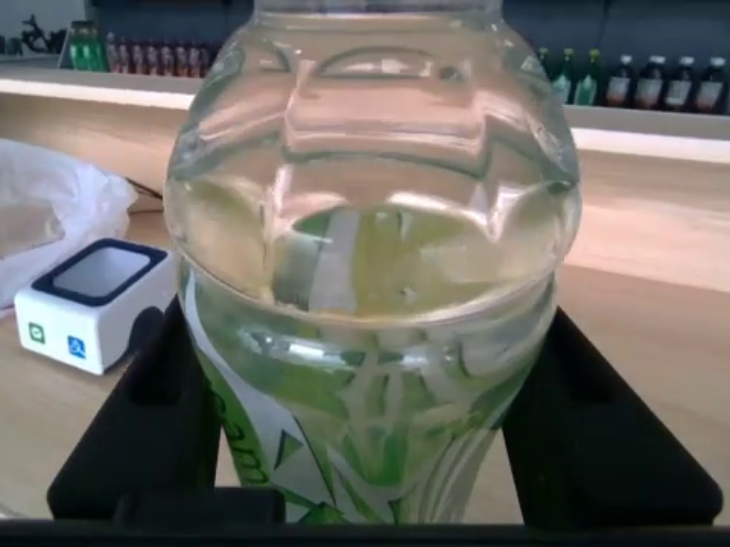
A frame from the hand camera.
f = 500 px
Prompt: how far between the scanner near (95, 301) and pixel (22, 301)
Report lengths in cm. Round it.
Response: 7cm

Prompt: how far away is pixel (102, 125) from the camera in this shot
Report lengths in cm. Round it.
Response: 79cm

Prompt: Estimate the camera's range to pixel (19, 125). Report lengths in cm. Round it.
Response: 85cm

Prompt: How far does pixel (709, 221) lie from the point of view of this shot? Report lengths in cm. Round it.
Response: 53cm

